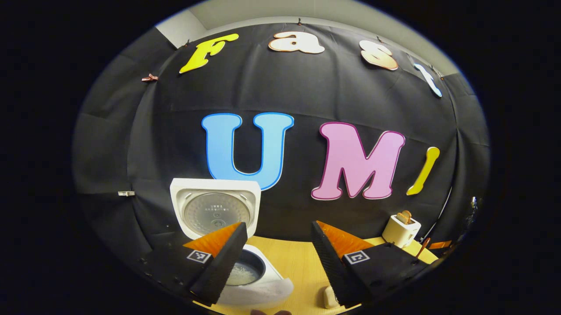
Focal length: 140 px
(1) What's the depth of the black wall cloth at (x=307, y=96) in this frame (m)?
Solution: 0.424 m
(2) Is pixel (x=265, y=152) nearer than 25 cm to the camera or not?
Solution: No
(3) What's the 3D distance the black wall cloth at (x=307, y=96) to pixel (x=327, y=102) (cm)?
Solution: 7.4 cm
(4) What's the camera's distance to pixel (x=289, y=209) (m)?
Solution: 0.515 m
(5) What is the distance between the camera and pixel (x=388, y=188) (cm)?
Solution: 43.7 cm
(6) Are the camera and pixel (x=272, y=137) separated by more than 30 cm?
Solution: Yes
